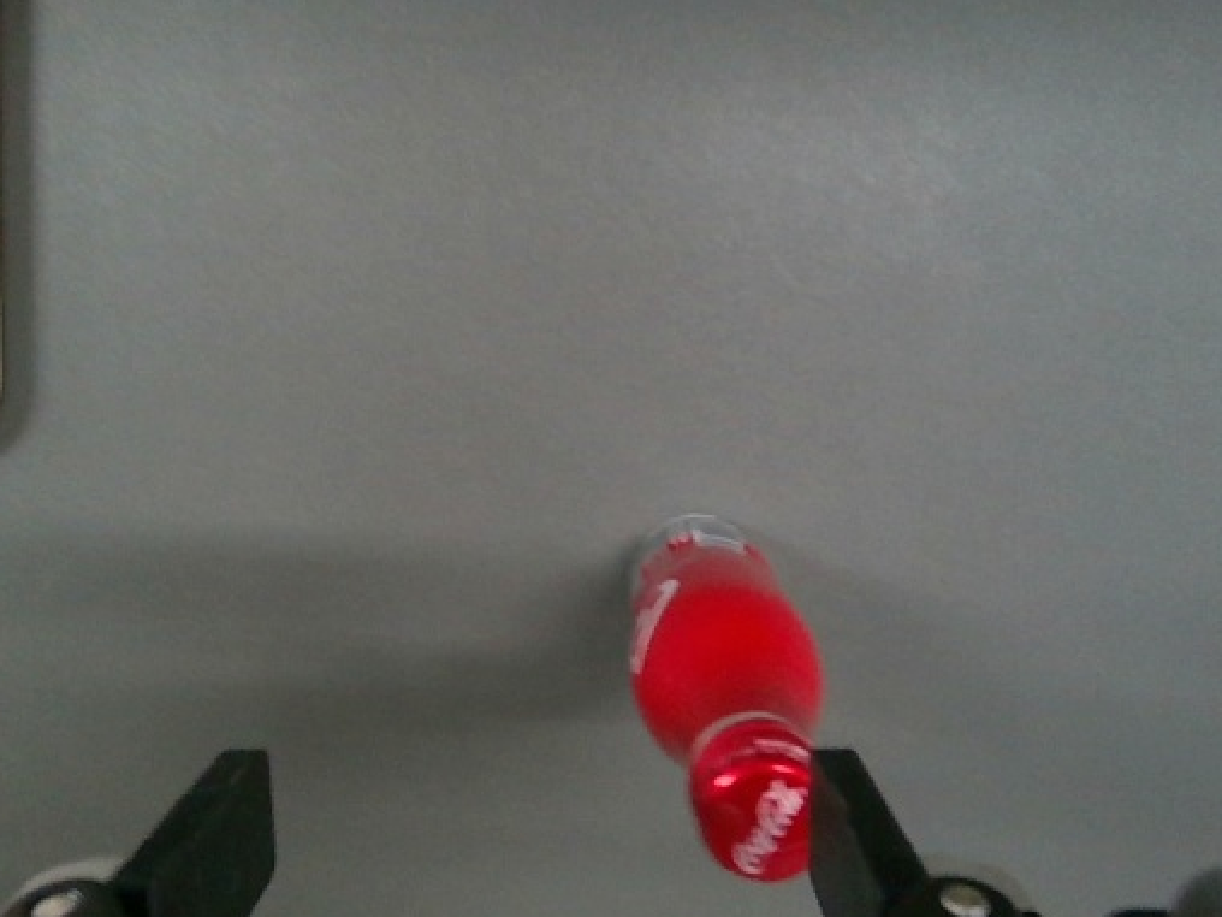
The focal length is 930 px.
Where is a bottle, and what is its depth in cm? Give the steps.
Location: (725, 653)
Endpoints: (638, 697), (821, 697)
Apparent size = 821 - 638 = 183 px
Real size ≈ 5.1 cm
Distance = focal length * real size / apparent size = 930 * 5.1 / 183 = 25.9 cm
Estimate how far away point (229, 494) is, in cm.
36.2
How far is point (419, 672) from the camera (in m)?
0.37
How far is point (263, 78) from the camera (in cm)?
34.5
